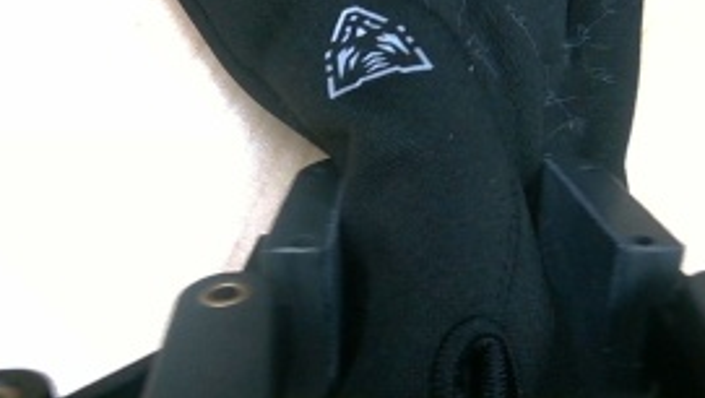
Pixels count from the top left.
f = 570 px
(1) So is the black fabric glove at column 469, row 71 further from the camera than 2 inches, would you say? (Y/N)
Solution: Y
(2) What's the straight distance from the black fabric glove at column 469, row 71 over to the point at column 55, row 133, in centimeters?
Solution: 8.1
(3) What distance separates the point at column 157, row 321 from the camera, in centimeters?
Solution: 10.6
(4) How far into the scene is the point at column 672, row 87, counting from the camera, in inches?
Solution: 4.9
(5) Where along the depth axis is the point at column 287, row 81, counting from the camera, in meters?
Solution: 0.097
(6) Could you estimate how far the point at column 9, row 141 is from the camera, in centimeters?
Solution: 11.5
